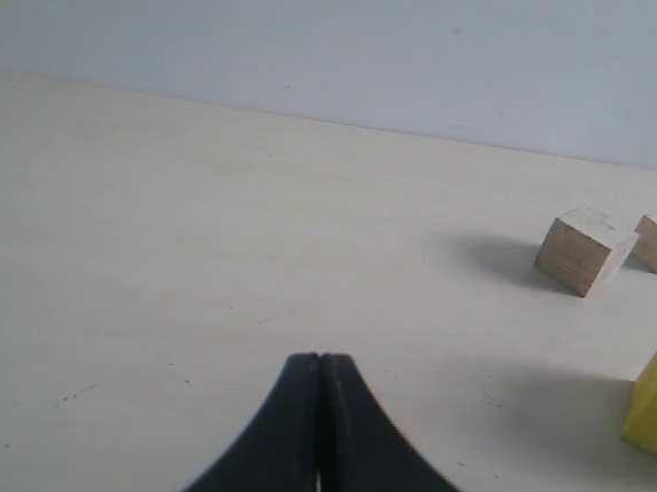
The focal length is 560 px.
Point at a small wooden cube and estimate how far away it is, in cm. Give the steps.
Location: (582, 252)
Opposite edges: (563, 284), (605, 214)
Apparent span = sqrt((605 - 563)**2 + (284 - 214)**2) = 82 px
Actual span ~ 6.9 cm
Distance from the camera = focal length * actual span / apparent span = 560 * 6.9 / 82 = 47.1 cm
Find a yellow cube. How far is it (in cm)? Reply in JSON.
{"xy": [655, 420], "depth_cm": 32.7}
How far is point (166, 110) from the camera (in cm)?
62.5
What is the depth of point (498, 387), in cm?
36.3
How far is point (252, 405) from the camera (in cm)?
32.3
